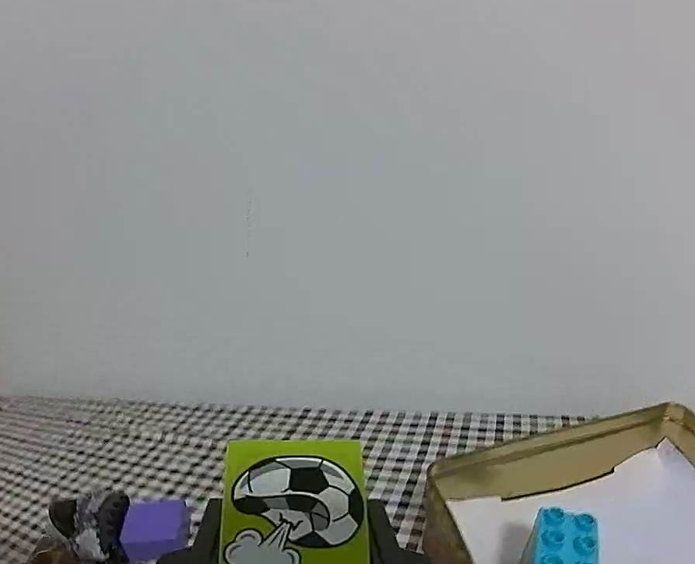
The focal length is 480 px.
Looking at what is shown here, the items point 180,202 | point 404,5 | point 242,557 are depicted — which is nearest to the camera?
point 242,557

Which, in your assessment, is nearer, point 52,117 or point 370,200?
point 370,200

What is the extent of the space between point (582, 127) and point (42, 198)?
501mm

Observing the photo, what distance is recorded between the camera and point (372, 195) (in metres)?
0.36

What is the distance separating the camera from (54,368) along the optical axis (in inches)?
18.89

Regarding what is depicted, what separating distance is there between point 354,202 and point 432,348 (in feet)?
0.42

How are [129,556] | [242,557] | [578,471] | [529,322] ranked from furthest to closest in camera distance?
[529,322]
[578,471]
[129,556]
[242,557]

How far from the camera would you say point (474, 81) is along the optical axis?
31.5 centimetres

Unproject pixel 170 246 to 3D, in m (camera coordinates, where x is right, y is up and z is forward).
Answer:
(-0.157, 0.036, 0.410)

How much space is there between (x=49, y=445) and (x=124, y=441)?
3.29 inches

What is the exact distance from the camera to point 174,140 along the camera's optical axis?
0.38 meters

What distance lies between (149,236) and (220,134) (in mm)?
118

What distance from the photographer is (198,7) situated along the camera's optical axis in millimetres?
341

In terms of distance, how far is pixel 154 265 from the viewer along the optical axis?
1.370ft

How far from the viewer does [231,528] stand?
7.9 centimetres

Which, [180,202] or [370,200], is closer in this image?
[370,200]

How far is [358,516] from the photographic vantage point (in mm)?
81

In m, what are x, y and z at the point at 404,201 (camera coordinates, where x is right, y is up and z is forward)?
(0.042, 0.061, 0.352)

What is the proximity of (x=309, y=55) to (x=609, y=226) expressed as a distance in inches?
9.91

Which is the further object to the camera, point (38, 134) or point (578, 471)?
point (38, 134)

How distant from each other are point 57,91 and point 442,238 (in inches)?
15.41

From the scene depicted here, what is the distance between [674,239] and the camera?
30.4 centimetres

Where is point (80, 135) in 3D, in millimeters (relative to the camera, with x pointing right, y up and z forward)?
(-250, 157, 402)
